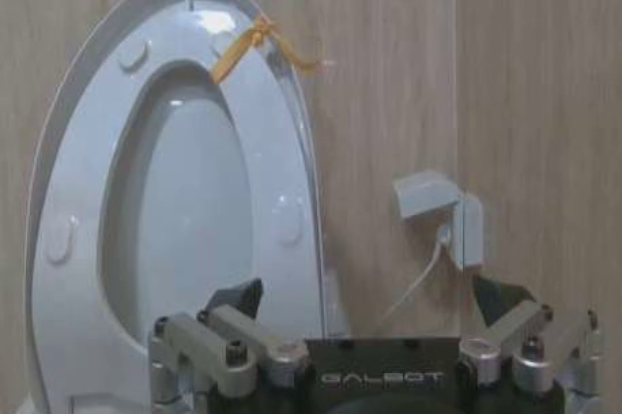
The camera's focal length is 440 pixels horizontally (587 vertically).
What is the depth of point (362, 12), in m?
0.913
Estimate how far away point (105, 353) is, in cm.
56.4
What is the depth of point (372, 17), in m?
0.916
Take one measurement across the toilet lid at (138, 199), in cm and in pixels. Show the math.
Actual size ~ 36.2 cm
Opposite edges: (29, 205), (316, 191)
Apparent size = sqrt((316 - 29)**2 + (205 - 191)**2) = 287 px
